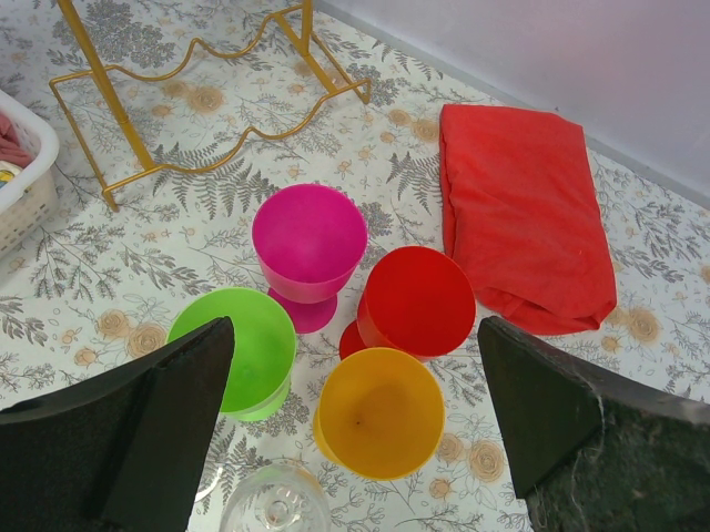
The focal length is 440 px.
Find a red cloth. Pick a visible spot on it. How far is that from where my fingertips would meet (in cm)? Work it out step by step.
Where the fingertips would meet: at (356, 325), depth ≈ 14.9 cm
Red cloth: at (524, 232), depth ≈ 50.1 cm
Ahead = object depth − fingertip depth = 50.1 − 14.9 = 35.2 cm
Right of the fingertips ≈ 19.2 cm
Down from the fingertips ≈ -6.3 cm
Total distance = √(ahead² + right² + down²) = √(35.2² + 19.2² + (-6.3)²) = 40.6 cm
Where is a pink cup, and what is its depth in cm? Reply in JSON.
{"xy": [308, 232], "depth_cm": 37.9}
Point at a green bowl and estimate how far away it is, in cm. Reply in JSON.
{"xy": [264, 333], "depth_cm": 33.2}
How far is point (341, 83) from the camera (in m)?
0.596
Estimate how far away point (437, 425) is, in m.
0.286
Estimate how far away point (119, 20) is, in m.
0.578
